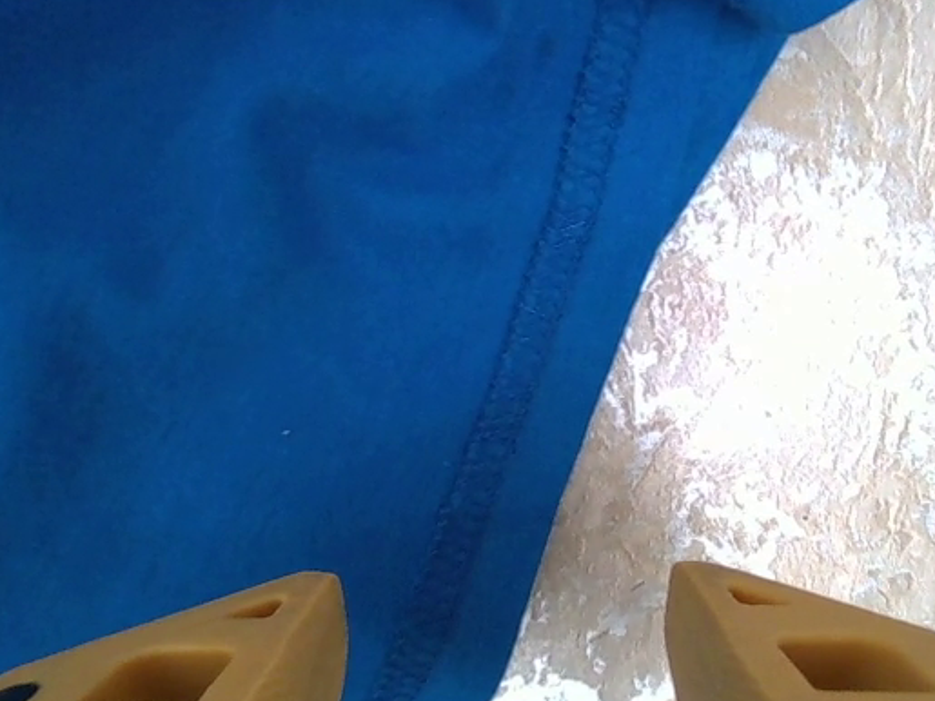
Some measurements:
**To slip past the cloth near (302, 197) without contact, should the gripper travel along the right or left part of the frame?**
right

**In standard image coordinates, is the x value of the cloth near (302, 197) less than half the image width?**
yes

